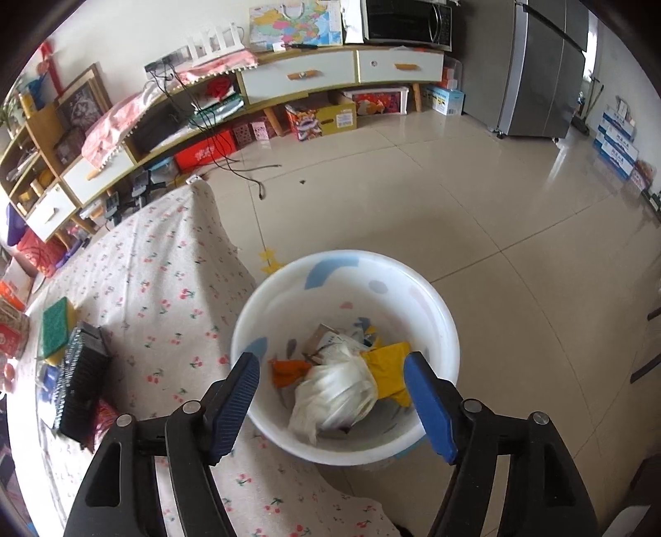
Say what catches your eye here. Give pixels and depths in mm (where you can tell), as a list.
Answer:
- white bin (438, 314): 206 mm
- green-topped sponge (55, 324)
- black tray (80, 371)

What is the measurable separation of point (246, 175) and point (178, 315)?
2.644ft

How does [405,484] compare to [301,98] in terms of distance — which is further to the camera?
[301,98]

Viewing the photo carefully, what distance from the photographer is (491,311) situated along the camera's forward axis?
508mm

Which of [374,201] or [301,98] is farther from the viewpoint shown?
[301,98]

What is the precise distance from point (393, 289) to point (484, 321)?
0.381 metres

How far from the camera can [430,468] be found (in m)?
0.364

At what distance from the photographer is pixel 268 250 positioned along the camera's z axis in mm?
649

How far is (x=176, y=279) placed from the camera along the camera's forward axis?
23.6 centimetres

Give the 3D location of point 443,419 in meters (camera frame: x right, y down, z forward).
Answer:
(0.036, 0.042, 0.069)

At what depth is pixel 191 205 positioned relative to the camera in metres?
0.302

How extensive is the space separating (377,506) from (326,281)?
0.298 meters

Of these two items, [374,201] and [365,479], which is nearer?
[365,479]

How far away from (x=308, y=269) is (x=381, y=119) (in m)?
1.152

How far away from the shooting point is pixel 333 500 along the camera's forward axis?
240mm

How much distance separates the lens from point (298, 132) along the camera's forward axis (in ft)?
2.952

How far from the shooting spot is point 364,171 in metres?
0.787

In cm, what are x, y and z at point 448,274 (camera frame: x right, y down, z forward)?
(27.8, -3.8, 56.6)
